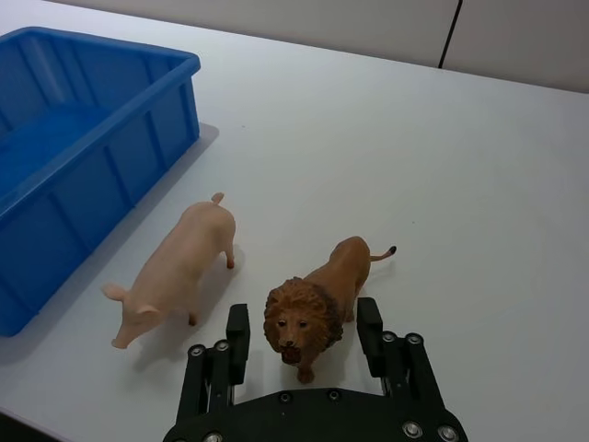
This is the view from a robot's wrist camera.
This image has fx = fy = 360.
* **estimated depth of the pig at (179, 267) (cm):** 18.4
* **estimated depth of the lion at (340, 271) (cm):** 18.6
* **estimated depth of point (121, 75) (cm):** 32.6
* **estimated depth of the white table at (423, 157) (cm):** 33.1
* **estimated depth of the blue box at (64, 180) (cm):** 19.8
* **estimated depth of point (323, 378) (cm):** 19.3
